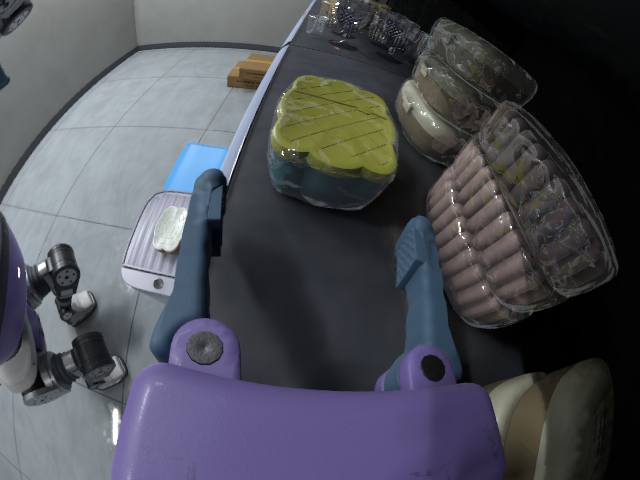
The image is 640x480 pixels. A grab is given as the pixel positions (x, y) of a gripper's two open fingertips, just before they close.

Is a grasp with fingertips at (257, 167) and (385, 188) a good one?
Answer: Yes

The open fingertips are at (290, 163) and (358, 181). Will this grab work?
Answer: No

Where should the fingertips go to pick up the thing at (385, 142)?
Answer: [[262, 149], [384, 186]]

